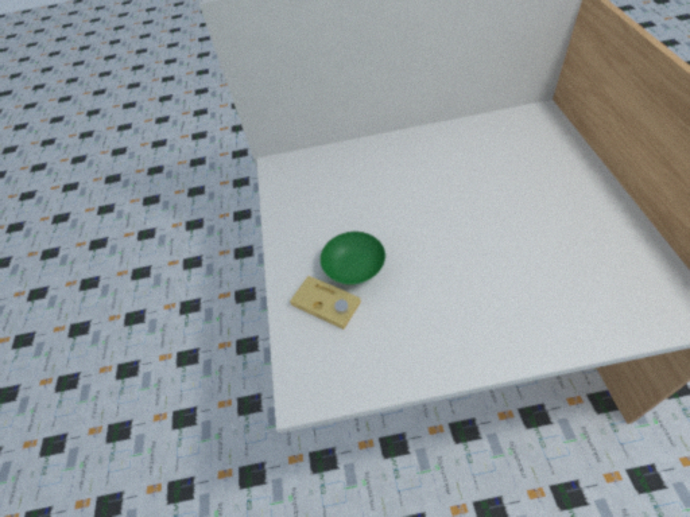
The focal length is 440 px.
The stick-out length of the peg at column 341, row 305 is 0.6 inches.
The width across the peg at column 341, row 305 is 1.4 inches.
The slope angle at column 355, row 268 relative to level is 0 degrees.
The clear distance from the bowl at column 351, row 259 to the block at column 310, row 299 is 0.6 inches.
